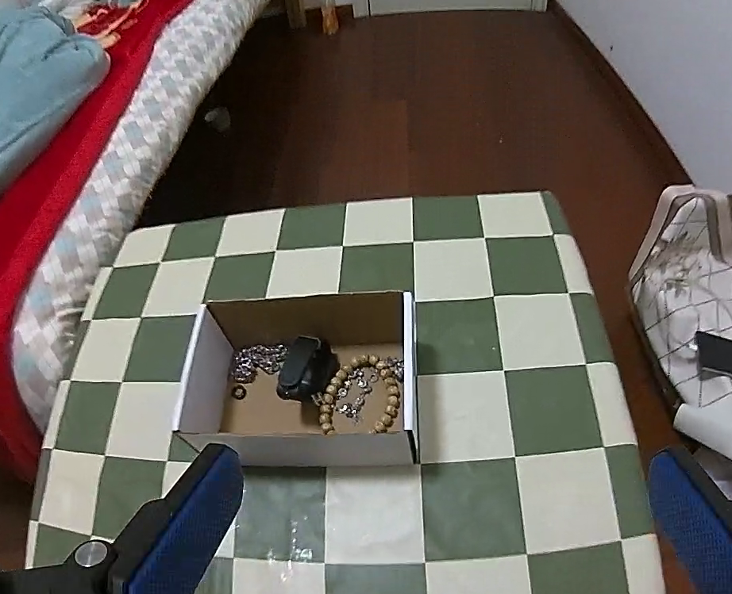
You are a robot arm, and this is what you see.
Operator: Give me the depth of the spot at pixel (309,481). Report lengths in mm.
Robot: 371
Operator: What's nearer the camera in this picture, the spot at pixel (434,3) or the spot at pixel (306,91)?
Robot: spot at pixel (306,91)
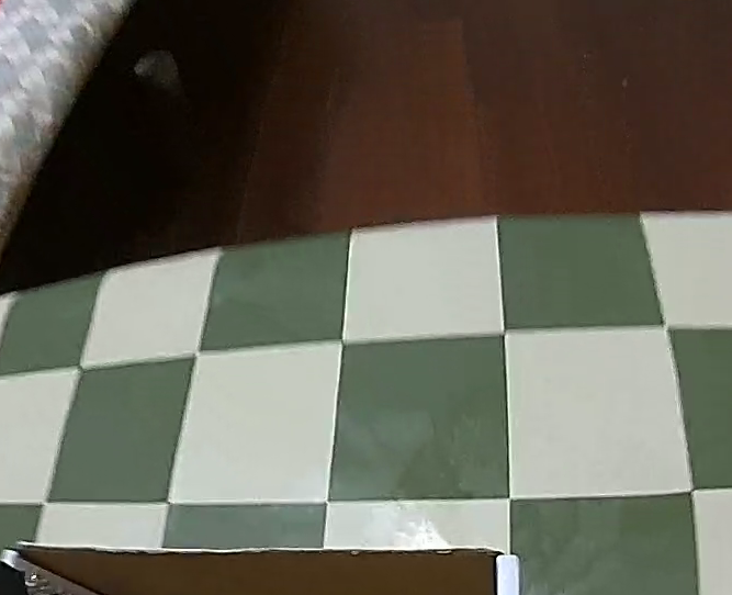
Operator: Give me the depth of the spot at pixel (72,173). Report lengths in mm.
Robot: 1268
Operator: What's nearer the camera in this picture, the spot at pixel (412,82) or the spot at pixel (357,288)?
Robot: spot at pixel (357,288)
